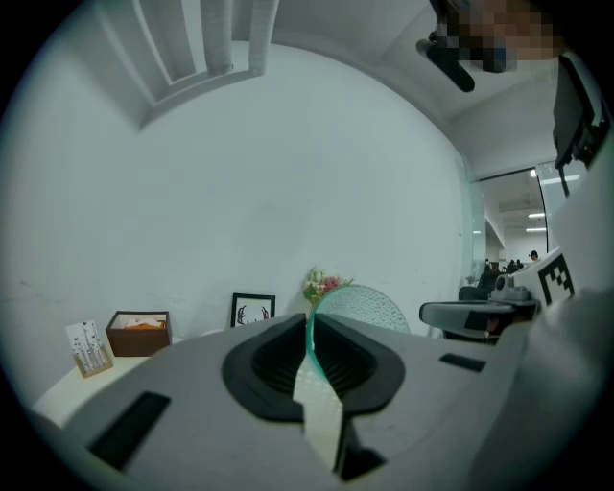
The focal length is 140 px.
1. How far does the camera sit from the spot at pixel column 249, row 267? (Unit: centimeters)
45 centimeters
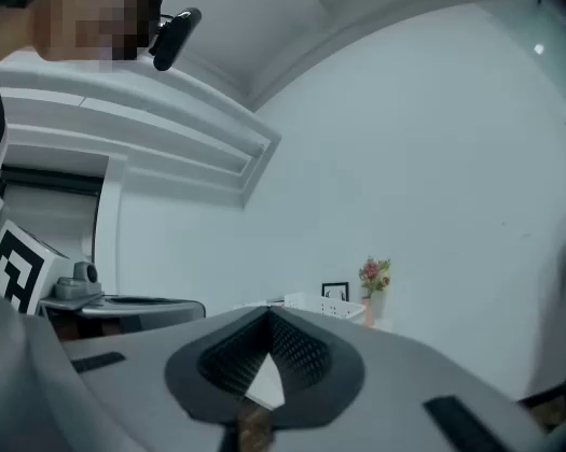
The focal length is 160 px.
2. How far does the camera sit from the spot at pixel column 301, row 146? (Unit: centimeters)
91 centimeters
